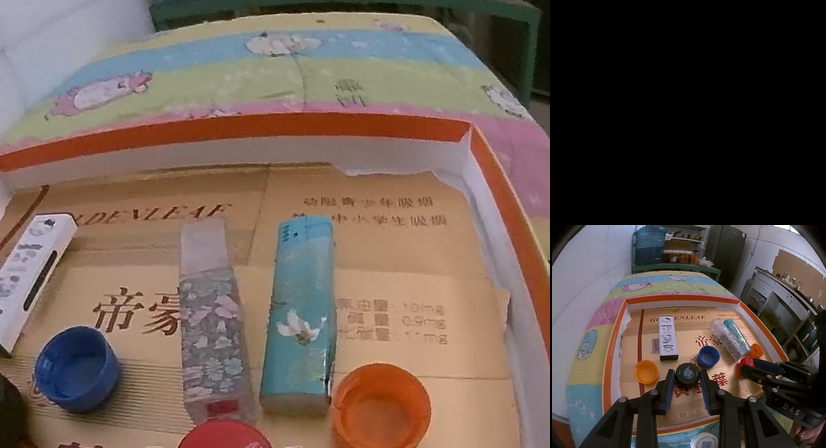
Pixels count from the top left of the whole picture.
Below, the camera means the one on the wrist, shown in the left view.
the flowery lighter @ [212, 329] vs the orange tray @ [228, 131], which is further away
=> The orange tray.
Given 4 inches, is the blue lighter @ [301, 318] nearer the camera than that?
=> No.
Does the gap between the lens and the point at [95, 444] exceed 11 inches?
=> No.
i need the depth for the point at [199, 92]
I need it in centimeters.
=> Approx. 36.5 centimeters.
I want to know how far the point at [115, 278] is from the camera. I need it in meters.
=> Approx. 0.184 meters.
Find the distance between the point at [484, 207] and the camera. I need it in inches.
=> Approx. 7.7 inches.
